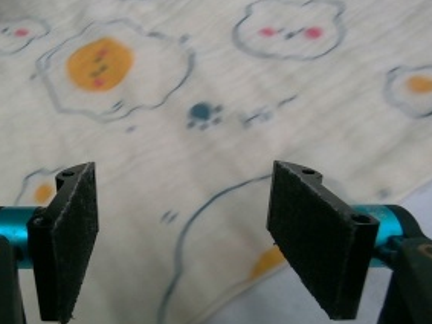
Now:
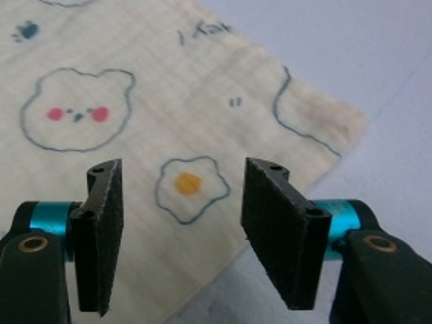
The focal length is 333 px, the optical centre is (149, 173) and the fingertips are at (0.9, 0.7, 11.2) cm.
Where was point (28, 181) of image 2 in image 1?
[252, 79]
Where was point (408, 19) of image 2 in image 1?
out of view
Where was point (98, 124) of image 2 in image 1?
[313, 40]
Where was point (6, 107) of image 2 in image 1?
[219, 26]
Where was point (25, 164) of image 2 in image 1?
[247, 66]
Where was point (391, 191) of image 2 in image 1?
out of view
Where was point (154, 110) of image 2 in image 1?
[370, 30]
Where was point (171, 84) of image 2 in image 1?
[384, 10]
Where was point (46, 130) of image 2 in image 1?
[262, 43]
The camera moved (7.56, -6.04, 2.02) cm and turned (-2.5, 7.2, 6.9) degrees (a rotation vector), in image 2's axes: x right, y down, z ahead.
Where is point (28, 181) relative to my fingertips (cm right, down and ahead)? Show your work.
Match in image 1: (252, 79)
Lens distortion: small
With the camera's turn undone = (252, 79) rotated by (2.5, -7.2, -6.9) degrees = (196, 57)
Parallax in x = 196 - 28 = 168 px
Pixels from centre = 196 - 149 = 47 px
Depth = (focal length × move right - pixels from centre × move ahead) / parallax = (333 × 7.56 - 47 × 2.02) / 168 = (2517.48 - 94.94) / 168 = 2422.54 / 168 = 14.4 cm
Right of the camera = (x - centre x) × depth / focal length = (28 - 149) × 14.4 / 333 = -5.2 cm
Down from the camera = (y - centre y) × depth / focal length = (181 - 173) × 14.4 / 333 = 0.3 cm
Offset = (right, down, depth) - fingertips = (-5.2, 0.3, 14.4) - (0.9, 0.7, 11.2) = (-6.1, -0.4, 3.2) cm
Between the fingers? no
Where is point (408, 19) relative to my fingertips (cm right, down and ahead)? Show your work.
Match in image 1: out of view, so can't triangulate
Depth by eye ≈ 15.2 cm
Right of the camera ≈ 12.0 cm
Down from the camera ≈ -7.1 cm
Offset = (right, down, depth) - fingertips = (12.0, -7.1, 15.2) - (0.9, 0.7, 11.2) = (11.1, -7.8, 4.0) cm
Between the fingers? no
